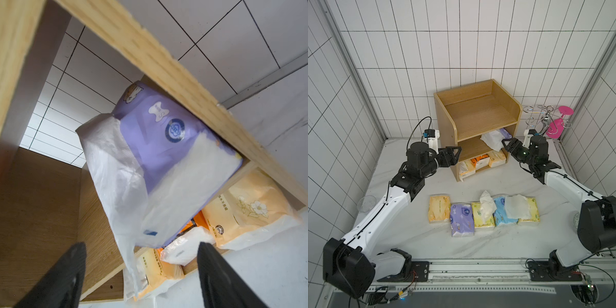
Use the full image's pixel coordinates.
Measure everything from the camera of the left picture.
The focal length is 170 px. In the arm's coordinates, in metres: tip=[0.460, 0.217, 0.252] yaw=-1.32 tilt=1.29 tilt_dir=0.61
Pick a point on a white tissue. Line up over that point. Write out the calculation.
White tissue: at (115, 186)
Spot straight below the gripper: (289, 278)
Offset right in the picture ≈ -0.013 m
Offset up in the picture ≈ 0.037 m
Picture right, in the arm's axes = (cos(yaw), sin(yaw)) = (cos(-1.32), sin(-1.32)) = (0.248, -0.969)
Picture up, in the arm's axes = (-sin(yaw), cos(yaw)) = (0.969, 0.248)
Move = offset right × picture right + offset up × picture up = -0.013 × (0.248, -0.969) + 0.037 × (0.969, 0.248) = (0.033, 0.022) m
New position = tip + move = (0.460, 0.217) + (0.033, 0.022) = (0.493, 0.239) m
Distance to move = √(0.033² + 0.022²) = 0.040 m
Lined up to begin with (within 0.02 m)? 0.040 ≥ 0.02, so no
